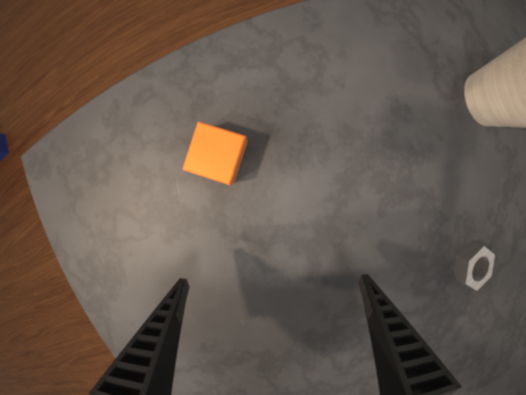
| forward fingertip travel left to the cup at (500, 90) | 7.2 cm. |
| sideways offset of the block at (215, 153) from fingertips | 3.6 cm left. |
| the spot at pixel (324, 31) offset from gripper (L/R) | 4.2 cm right. |
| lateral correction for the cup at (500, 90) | 18.0 cm right. |
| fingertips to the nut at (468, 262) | 18.2 cm. |
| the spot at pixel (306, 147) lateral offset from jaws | 2.5 cm right. |
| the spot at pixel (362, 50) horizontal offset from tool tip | 7.4 cm right. |
